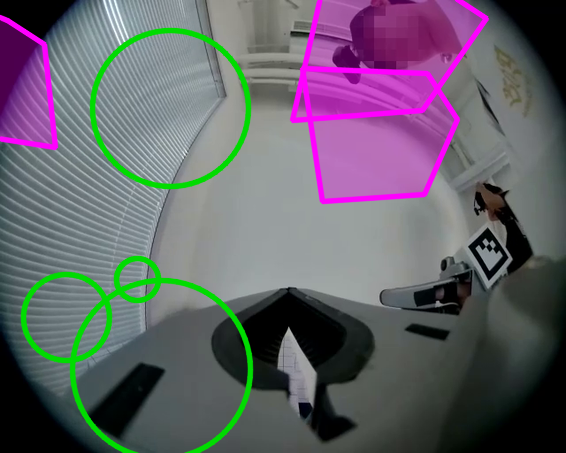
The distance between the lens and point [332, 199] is 82 cm.
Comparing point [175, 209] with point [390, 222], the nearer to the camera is point [175, 209].
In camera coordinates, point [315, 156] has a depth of 92 cm.
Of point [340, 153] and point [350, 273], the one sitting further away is point [340, 153].
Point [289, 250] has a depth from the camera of 72 cm.
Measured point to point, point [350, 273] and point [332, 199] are 46 cm apart.
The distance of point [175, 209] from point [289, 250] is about 62 cm.
